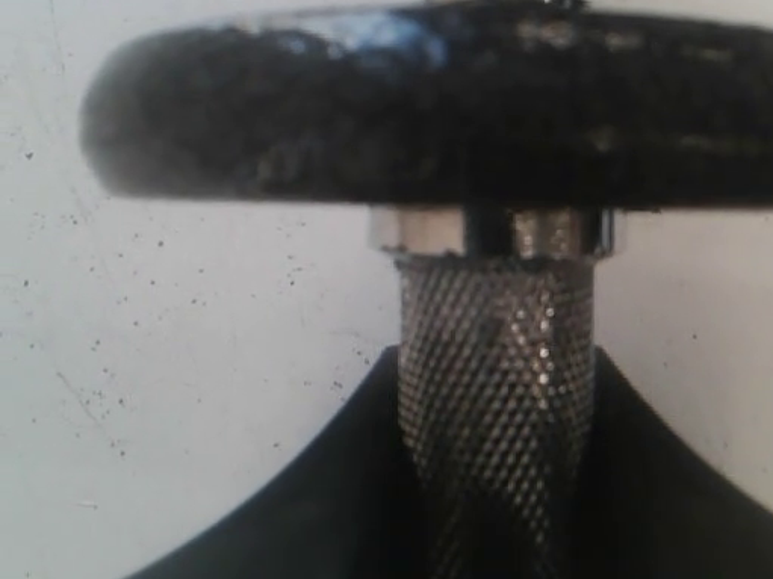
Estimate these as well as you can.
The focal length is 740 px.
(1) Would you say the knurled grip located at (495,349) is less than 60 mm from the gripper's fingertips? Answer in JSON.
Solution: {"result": true}
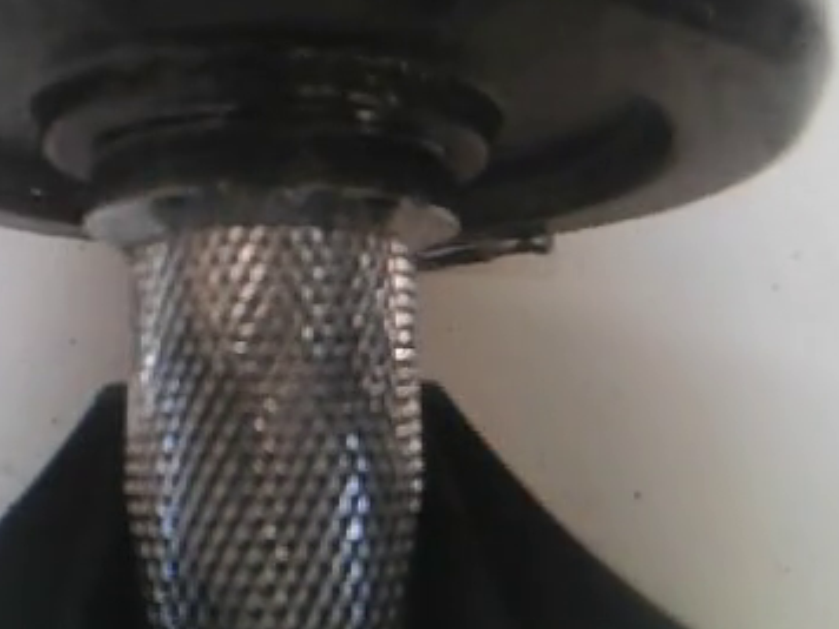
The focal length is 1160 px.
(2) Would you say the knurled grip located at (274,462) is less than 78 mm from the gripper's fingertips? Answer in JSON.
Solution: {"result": true}
